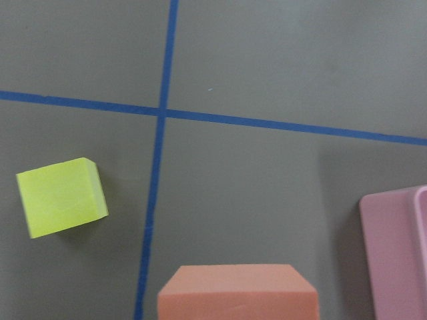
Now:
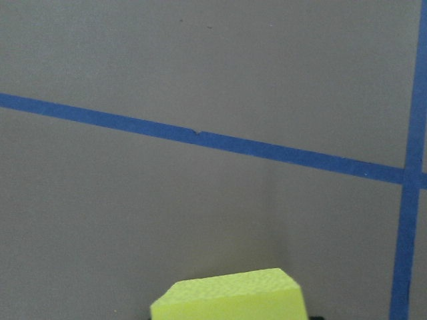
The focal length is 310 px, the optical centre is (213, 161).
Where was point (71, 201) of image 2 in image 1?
out of view
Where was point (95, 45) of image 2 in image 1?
out of view
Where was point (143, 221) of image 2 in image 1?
out of view
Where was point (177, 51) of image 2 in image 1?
out of view
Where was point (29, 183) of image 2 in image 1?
out of view
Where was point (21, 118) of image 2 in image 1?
out of view
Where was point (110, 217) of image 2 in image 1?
out of view
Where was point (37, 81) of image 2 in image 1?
out of view
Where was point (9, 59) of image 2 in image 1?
out of view
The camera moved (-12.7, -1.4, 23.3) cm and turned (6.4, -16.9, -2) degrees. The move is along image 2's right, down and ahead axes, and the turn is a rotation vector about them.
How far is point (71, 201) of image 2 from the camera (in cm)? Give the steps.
Same point in image 1: out of view, so can't triangulate
Depth by eye ≈ 19.9 cm
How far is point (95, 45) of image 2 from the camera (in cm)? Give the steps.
Same point in image 1: out of view, so can't triangulate
Depth by eye ≈ 22.2 cm
